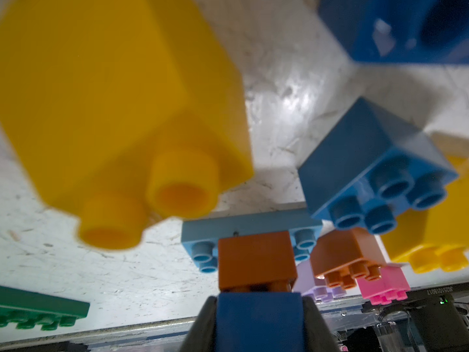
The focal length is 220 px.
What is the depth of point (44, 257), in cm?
10.7
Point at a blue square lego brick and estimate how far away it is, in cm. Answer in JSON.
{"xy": [259, 319], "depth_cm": 7.2}
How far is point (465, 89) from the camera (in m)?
0.062
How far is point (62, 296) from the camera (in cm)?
15.4
